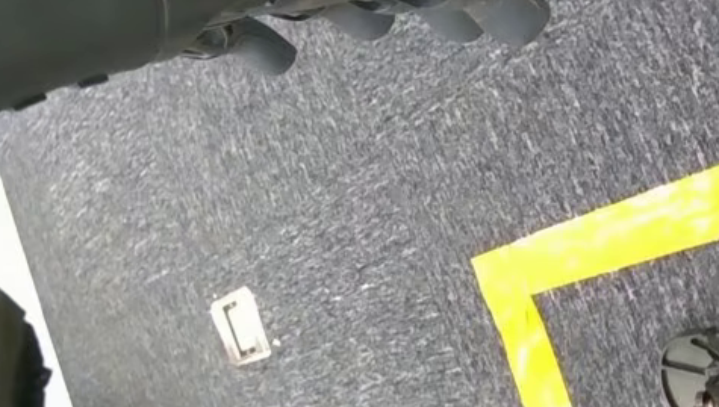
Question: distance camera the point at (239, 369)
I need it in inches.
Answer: 19 in

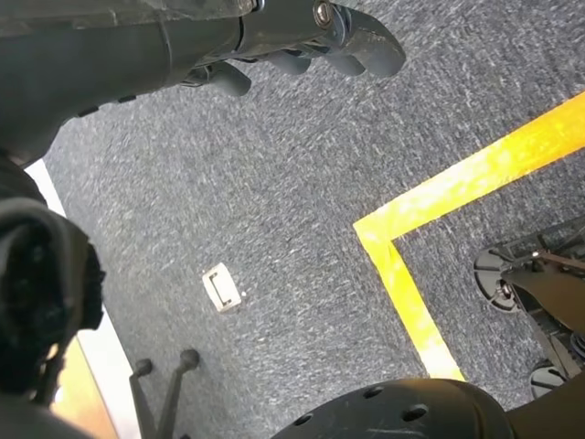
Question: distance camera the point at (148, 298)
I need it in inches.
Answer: 23 in

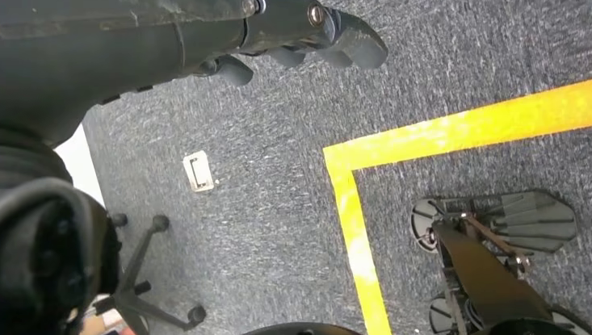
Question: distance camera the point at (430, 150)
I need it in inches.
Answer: 12 in

